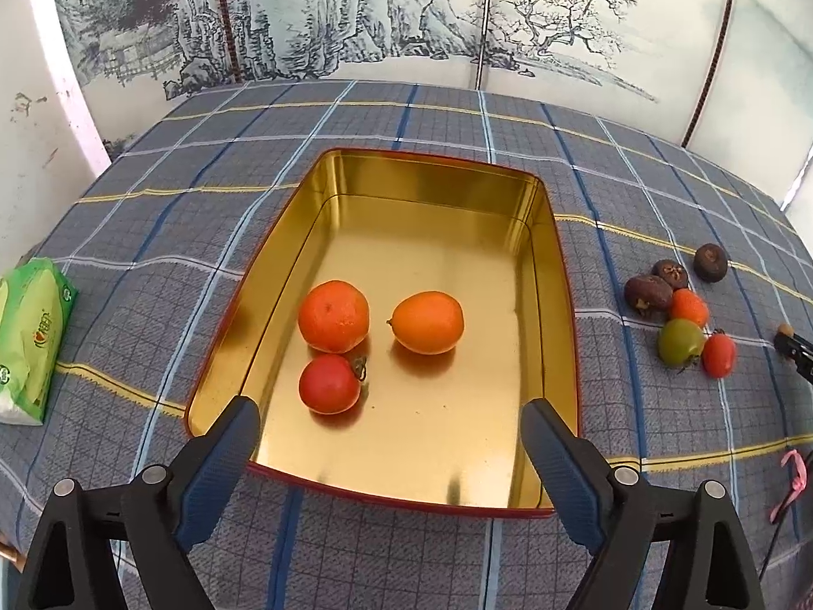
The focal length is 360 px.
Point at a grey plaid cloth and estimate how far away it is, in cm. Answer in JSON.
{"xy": [308, 574], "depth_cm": 13.3}
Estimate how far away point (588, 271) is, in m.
0.251
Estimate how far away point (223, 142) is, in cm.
38.2
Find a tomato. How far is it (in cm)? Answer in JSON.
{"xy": [330, 383], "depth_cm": 17.0}
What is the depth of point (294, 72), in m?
0.588
